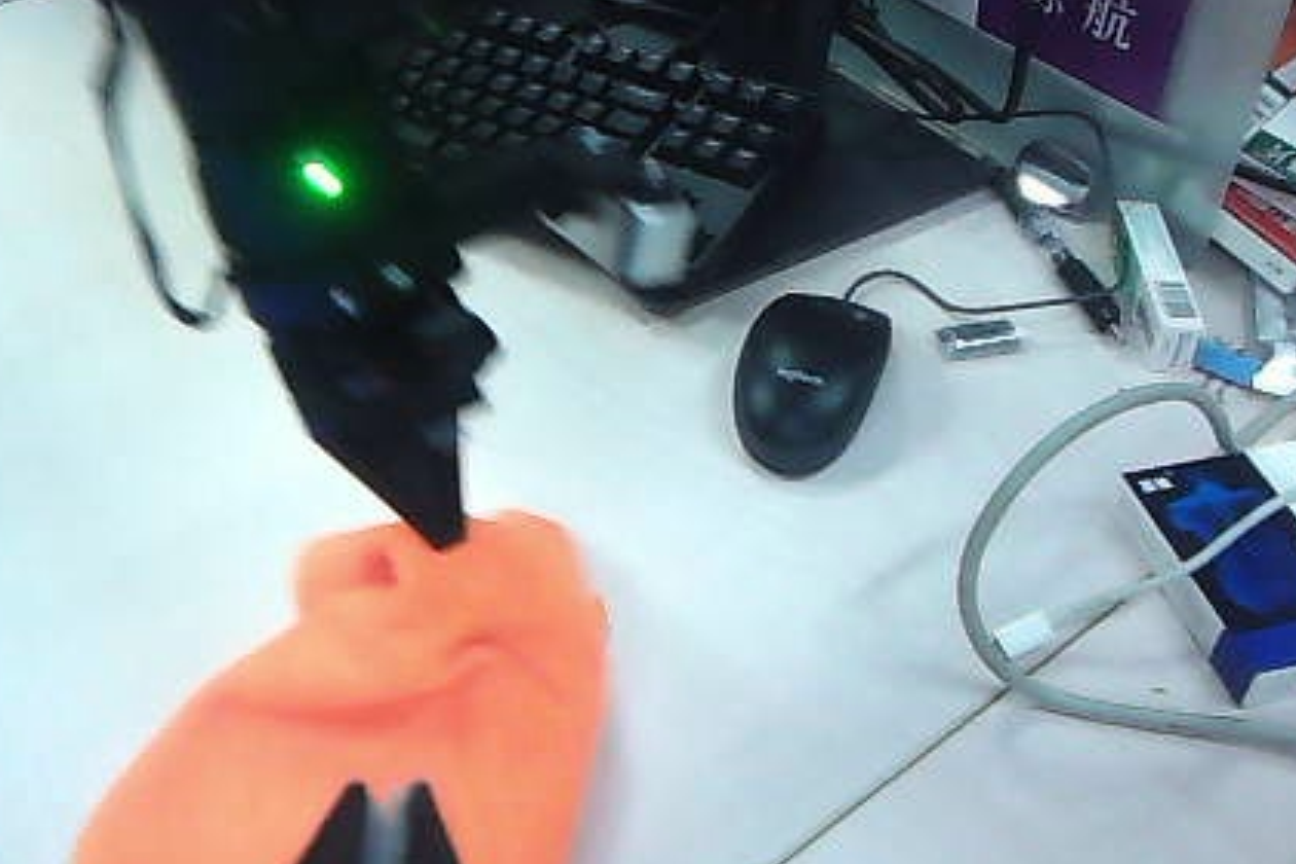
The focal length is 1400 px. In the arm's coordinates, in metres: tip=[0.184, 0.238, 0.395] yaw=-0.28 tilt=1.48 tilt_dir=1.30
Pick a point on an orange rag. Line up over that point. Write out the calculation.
Orange rag: at (430, 668)
Where the gripper would land: below the picture
Offset right in the picture ≈ -0.044 m
Offset up in the picture ≈ 0.271 m
Picture right, in the arm's axes = (cos(yaw), sin(yaw)) = (cos(-0.28), sin(-0.28)) = (0.961, -0.276)
Picture up, in the arm's axes = (-sin(yaw), cos(yaw)) = (0.276, 0.961)
Move = offset right × picture right + offset up × picture up = -0.044 × (0.961, -0.276) + 0.271 × (0.276, 0.961) = (0.033, 0.273) m
New position = tip + move = (0.184, 0.238) + (0.033, 0.273) = (0.217, 0.511) m
Distance to move = √(0.033² + 0.273²) = 0.275 m
Lined up before moving (within 0.02 m)? 0.275 ≥ 0.02, so no
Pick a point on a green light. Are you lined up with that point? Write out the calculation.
Green light: at (322, 180)
Where the gripper would land: below the picture
Offset right in the picture ≈ -0.054 m
Offset up in the picture ≈ 0.255 m
Picture right, in the arm's axes = (cos(yaw), sin(yaw)) = (cos(-0.28), sin(-0.28)) = (0.961, -0.276)
Picture up, in the arm's axes = (-sin(yaw), cos(yaw)) = (0.276, 0.961)
Move = offset right × picture right + offset up × picture up = -0.054 × (0.961, -0.276) + 0.255 × (0.276, 0.961) = (0.018, 0.260) m
New position = tip + move = (0.184, 0.238) + (0.018, 0.260) = (0.202, 0.498) m
Distance to move = √(0.018² + 0.260²) = 0.261 m
Lined up (within 0.02 m)? 0.261 ≥ 0.02, so no
